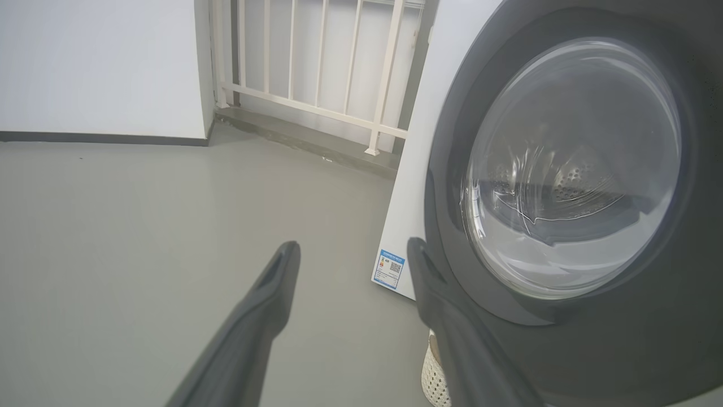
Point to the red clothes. red clothes not visible
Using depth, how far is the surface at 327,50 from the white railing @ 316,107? 0.31 m
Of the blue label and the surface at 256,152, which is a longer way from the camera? the surface at 256,152
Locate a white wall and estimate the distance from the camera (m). 101,62, 1.23 m
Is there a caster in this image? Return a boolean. false
